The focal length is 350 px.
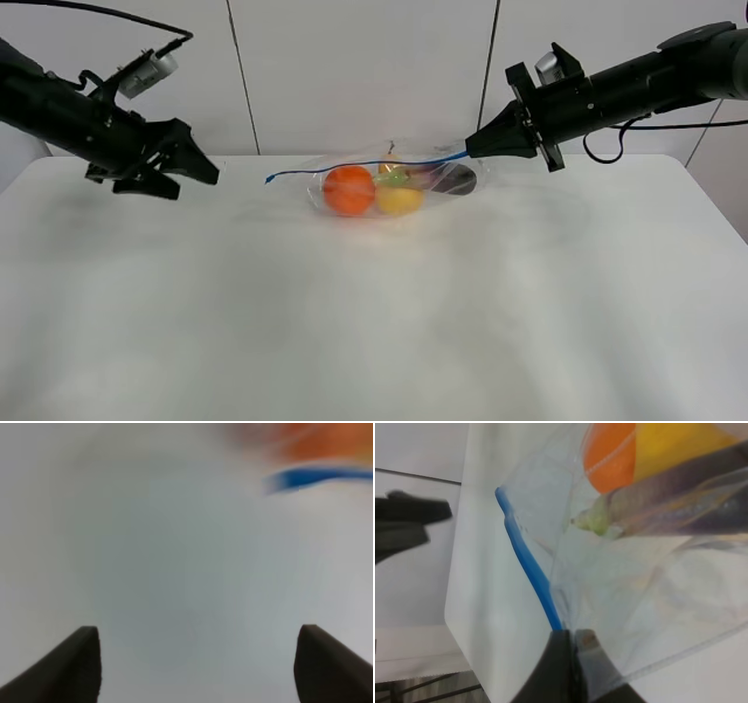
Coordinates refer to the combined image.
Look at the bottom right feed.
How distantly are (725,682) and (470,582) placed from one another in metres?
0.581

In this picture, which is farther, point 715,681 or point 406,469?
point 406,469

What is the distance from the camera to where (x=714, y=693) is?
285 millimetres

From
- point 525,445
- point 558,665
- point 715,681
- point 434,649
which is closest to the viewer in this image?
point 558,665

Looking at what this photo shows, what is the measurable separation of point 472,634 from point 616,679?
68.8cm

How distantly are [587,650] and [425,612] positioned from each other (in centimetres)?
96.0

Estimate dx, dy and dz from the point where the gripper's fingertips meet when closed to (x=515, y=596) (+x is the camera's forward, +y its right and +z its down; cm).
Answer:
(45.8, -7.8, 2.1)

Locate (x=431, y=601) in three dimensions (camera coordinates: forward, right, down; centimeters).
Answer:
(96.4, -35.1, 9.9)

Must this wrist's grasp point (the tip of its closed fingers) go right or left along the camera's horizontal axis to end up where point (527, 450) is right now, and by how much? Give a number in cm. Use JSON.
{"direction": "left", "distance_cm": 5.6}

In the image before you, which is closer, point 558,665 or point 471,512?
point 558,665

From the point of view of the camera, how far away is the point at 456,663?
5.363 ft

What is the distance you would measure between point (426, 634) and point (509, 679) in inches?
38.89

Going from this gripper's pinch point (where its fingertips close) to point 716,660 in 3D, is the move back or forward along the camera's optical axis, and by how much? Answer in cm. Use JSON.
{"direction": "forward", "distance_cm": 16.2}

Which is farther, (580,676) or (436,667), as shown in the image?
(436,667)

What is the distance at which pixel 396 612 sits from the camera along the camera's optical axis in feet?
3.067

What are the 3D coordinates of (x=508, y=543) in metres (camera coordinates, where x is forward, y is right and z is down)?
(0.608, -0.090, -0.036)

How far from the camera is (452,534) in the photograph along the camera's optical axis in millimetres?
895

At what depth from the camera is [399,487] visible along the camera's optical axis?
789mm

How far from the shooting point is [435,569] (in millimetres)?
923

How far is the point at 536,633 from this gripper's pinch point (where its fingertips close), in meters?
0.405

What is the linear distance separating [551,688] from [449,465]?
82.0 centimetres

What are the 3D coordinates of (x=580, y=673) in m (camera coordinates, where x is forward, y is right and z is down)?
(0.092, 0.005, 0.028)

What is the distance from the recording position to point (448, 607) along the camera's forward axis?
88.4 centimetres

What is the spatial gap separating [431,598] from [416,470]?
34.5 centimetres

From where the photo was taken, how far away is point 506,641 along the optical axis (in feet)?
1.970

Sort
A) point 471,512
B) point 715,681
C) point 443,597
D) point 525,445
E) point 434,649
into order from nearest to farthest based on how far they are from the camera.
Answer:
point 715,681 → point 525,445 → point 471,512 → point 443,597 → point 434,649

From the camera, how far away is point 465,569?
0.785 metres
